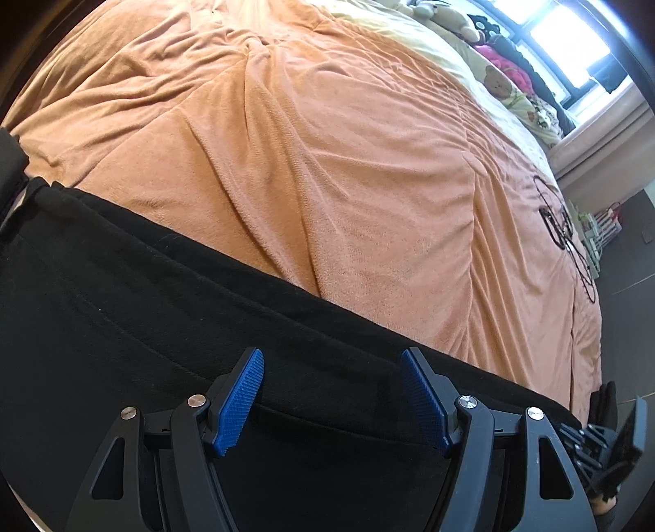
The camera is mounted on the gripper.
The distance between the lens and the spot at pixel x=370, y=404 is 140 millimeters.
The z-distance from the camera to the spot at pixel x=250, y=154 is 185 millimeters.
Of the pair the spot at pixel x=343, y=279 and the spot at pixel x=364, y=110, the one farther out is the spot at pixel x=364, y=110.
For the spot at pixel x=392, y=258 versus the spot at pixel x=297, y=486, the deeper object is the spot at pixel x=392, y=258.
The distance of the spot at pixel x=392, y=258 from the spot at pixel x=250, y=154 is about 148 millimeters.
